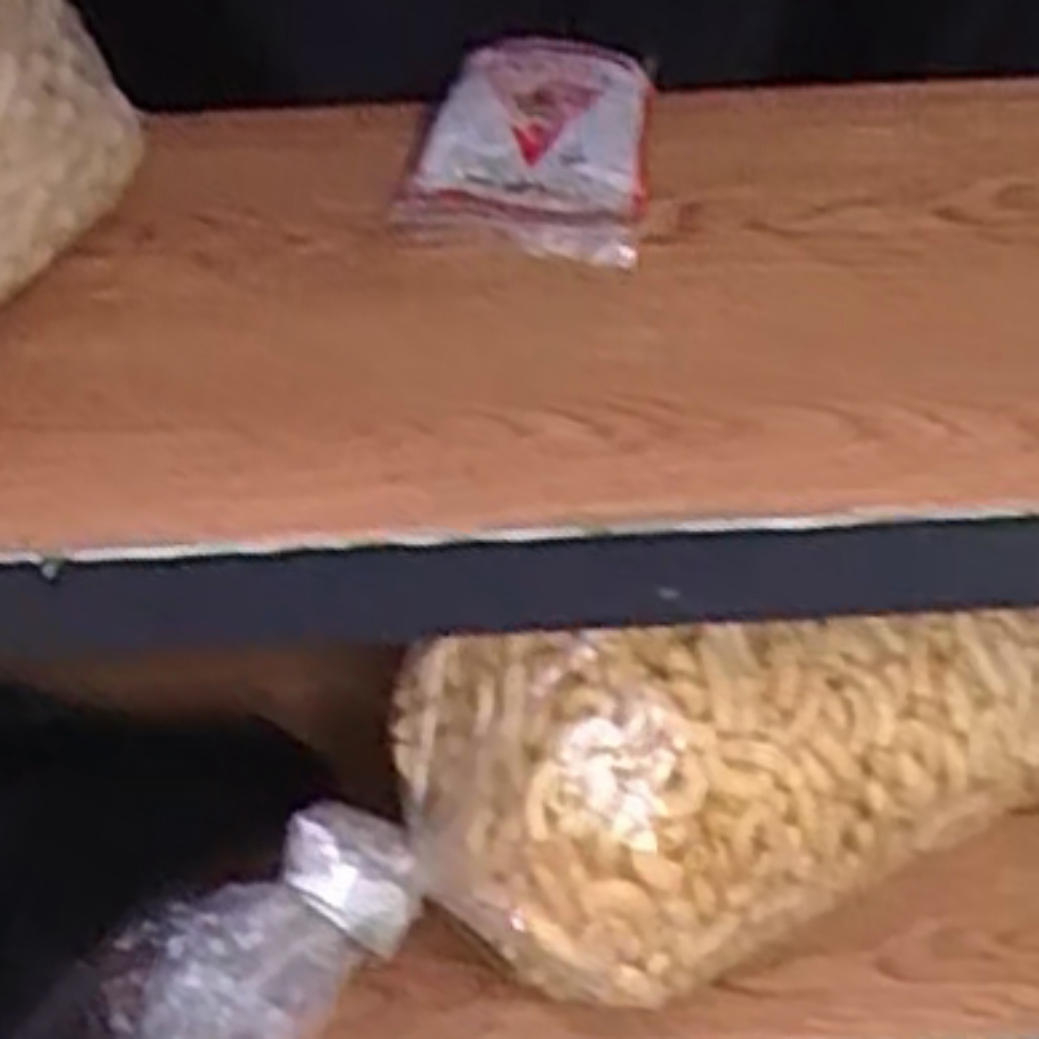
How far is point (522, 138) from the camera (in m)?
0.751
